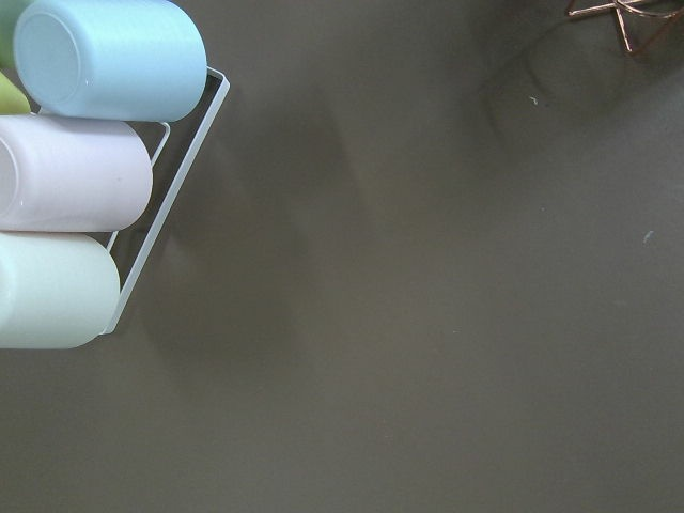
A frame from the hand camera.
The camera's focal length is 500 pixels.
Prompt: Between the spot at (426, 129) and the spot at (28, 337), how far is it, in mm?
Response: 309mm.

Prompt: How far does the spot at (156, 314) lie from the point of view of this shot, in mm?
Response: 399mm.

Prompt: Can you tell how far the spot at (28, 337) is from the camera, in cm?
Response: 27.6cm.

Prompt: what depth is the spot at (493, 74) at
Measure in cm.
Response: 39.9cm.

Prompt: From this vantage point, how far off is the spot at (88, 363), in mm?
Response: 398mm.

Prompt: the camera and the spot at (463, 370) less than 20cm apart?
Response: No.

